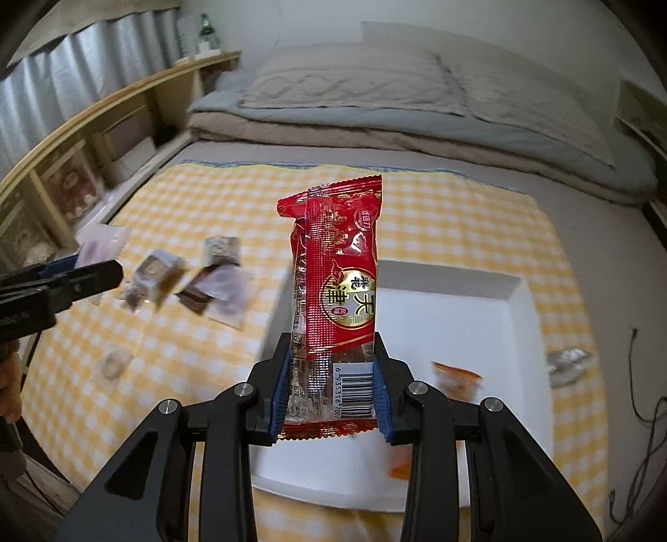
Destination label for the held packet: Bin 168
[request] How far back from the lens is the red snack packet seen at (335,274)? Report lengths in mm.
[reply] 109 mm
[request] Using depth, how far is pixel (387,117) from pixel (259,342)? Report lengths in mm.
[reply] 707 mm
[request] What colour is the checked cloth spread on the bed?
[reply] The checked cloth is yellow and white.
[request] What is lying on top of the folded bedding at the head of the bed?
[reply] Two pillows.
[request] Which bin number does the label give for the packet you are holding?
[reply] Bin 168.
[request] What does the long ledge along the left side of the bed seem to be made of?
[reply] It seems to be made of wood.
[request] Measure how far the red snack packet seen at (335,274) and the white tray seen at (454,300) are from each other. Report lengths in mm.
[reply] 292 mm
